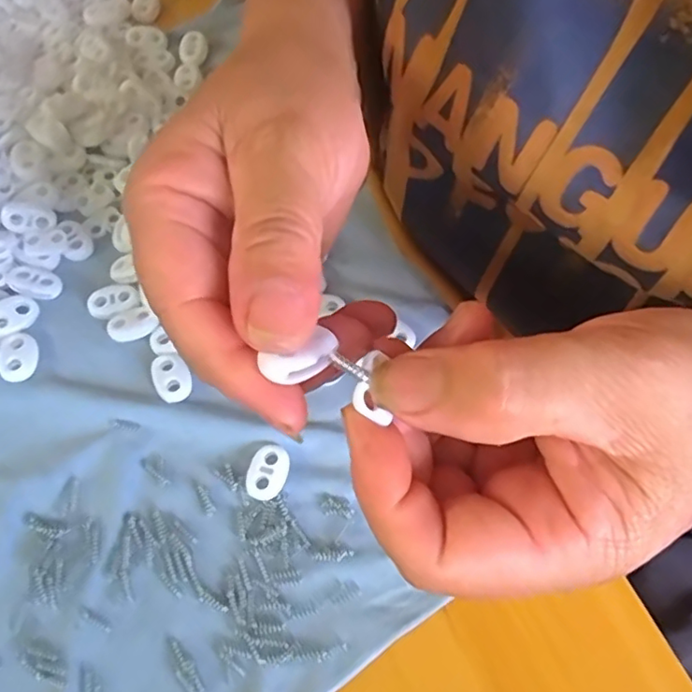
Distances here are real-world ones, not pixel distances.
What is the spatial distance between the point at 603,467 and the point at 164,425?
17.4cm

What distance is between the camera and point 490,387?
0.426 feet

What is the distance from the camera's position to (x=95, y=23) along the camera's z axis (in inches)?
13.01

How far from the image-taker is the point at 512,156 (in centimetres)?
19.7

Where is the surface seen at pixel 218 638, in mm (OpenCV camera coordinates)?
(-46, 106, 214)

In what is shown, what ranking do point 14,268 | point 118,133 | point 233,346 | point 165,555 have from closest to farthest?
1. point 233,346
2. point 165,555
3. point 14,268
4. point 118,133

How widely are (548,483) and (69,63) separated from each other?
31.0 cm

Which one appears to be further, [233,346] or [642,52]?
[642,52]

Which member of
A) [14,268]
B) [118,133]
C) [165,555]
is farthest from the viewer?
[118,133]

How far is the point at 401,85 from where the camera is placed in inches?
8.45

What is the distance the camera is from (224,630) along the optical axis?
215 mm

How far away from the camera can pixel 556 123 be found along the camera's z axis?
191 mm

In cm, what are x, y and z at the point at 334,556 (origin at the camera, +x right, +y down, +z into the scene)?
(-0.4, 8.1, 22.6)

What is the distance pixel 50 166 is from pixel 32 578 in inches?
7.36

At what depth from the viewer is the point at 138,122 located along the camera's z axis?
29.7cm

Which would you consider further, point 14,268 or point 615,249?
point 14,268

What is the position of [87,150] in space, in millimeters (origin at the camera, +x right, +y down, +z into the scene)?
(-128, -97, 292)

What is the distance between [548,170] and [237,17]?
0.245 metres

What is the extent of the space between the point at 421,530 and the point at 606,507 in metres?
0.042

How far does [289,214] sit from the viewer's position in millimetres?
146

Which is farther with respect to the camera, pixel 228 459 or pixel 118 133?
pixel 118 133

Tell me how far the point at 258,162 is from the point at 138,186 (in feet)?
0.107

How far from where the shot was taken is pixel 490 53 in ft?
0.614
